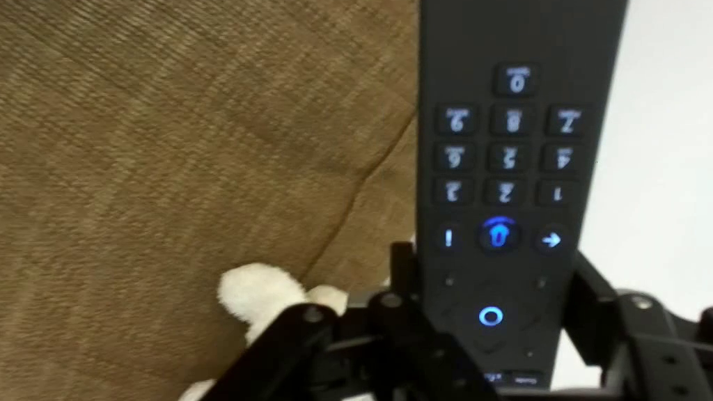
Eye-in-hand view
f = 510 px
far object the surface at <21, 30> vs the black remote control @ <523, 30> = surface at <21, 30>
